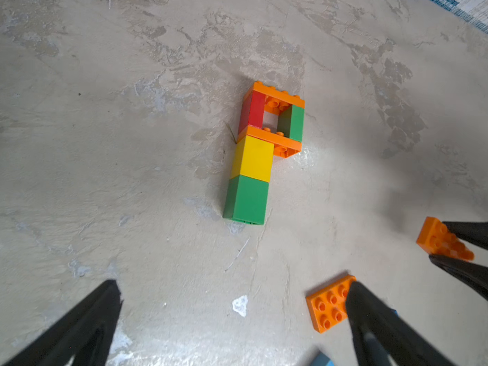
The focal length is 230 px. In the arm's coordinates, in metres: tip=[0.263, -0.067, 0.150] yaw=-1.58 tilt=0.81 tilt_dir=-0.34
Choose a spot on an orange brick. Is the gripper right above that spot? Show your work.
Orange brick: pixel (325, 303)
Going straight down, the gripper lands at: (187, 260)
Offset right in the picture ~ 0.141 m
Offset up in the picture ~ -0.042 m
Picture right, in the arm's axes = (cos(yaw), sin(yaw)) = (cos(-1.58), sin(-1.58)) = (-0.009, -1.000)
Picture up, in the arm's axes = (-sin(yaw), cos(yaw)) = (1.000, -0.009)
Move = offset right * picture right + offset up * picture up = 0.141 * (-0.009, -1.000) + (-0.042) * (1.000, -0.009) = (-0.043, -0.141) m
New position = tip + move = (0.263, -0.067) + (-0.043, -0.141) = (0.220, -0.208) m
Length of the move = sqrt((-0.043)**2 + (-0.141)**2) = 0.147 m
Lined up (within 0.02 m)? 0.147 >= 0.02, so no
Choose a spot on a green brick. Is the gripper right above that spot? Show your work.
Green brick: pixel (246, 190)
Going straight down, the gripper lands at: (187, 260)
Offset right in the picture ~ 0.046 m
Offset up in the picture ~ 0.059 m
Picture right, in the arm's axes = (cos(yaw), sin(yaw)) = (cos(-1.58), sin(-1.58)) = (-0.009, -1.000)
Picture up, in the arm's axes = (-sin(yaw), cos(yaw)) = (1.000, -0.009)
Move = offset right * picture right + offset up * picture up = 0.046 * (-0.009, -1.000) + 0.059 * (1.000, -0.009) = (0.059, -0.047) m
New position = tip + move = (0.263, -0.067) + (0.059, -0.047) = (0.322, -0.114) m
Length of the move = sqrt(0.059**2 + (-0.047)**2) = 0.075 m
Lined up (within 0.02 m)? 0.075 >= 0.02, so no
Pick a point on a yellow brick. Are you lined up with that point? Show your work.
Yellow brick: pixel (253, 154)
Going straight down, the gripper lands at: (187, 260)
Offset right in the picture ~ 0.053 m
Offset up in the picture ~ 0.093 m
Picture right, in the arm's axes = (cos(yaw), sin(yaw)) = (cos(-1.58), sin(-1.58)) = (-0.009, -1.000)
Picture up, in the arm's axes = (-sin(yaw), cos(yaw)) = (1.000, -0.009)
Move = offset right * picture right + offset up * picture up = 0.053 * (-0.009, -1.000) + 0.093 * (1.000, -0.009) = (0.093, -0.054) m
New position = tip + move = (0.263, -0.067) + (0.093, -0.054) = (0.356, -0.121) m
Length of the move = sqrt(0.093**2 + (-0.054)**2) = 0.108 m
Lined up (within 0.02 m)? 0.108 >= 0.02, so no
